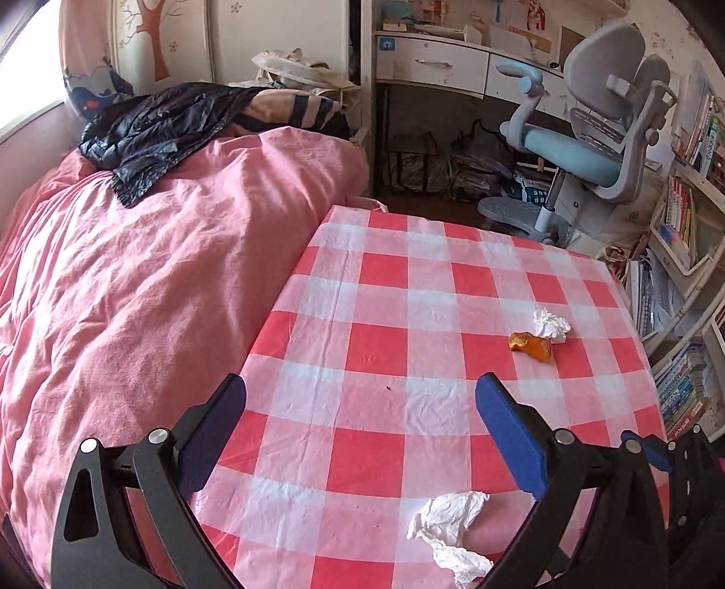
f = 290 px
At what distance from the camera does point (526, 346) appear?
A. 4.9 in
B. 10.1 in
B. 10.1 in
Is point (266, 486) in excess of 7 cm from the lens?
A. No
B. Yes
B. Yes
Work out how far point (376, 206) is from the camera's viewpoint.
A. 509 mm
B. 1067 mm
A. 509 mm
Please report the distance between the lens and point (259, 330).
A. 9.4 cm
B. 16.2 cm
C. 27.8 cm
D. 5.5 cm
C. 27.8 cm
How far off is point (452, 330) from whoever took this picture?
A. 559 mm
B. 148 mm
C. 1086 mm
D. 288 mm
D. 288 mm
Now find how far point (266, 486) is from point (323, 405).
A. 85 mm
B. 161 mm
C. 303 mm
A. 85 mm
